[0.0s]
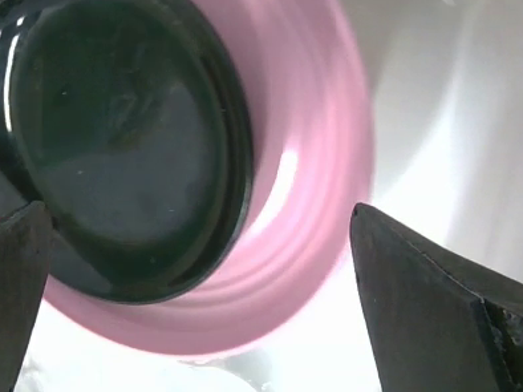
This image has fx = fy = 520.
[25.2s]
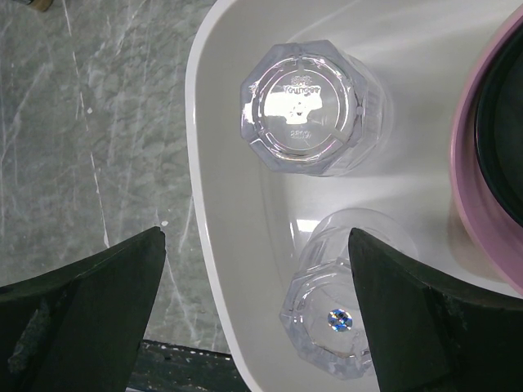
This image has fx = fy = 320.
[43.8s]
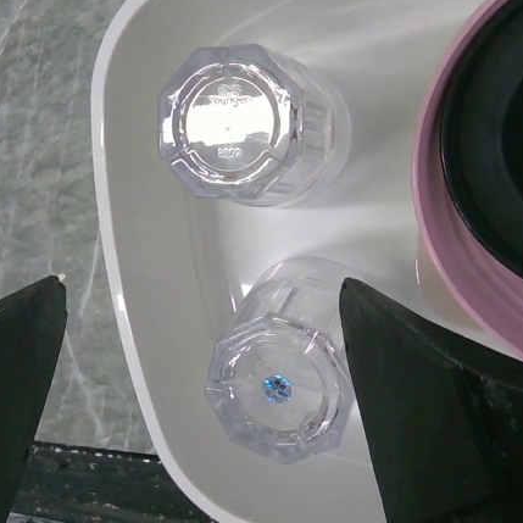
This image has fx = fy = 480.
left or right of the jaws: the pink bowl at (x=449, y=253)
right
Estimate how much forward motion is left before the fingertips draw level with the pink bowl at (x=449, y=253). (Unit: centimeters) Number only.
5
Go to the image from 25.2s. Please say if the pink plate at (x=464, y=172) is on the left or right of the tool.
right
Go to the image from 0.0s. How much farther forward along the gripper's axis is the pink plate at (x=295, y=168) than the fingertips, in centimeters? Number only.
5
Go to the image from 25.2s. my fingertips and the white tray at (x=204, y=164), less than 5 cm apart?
no
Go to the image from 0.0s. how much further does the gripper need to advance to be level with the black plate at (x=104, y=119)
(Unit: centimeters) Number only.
6
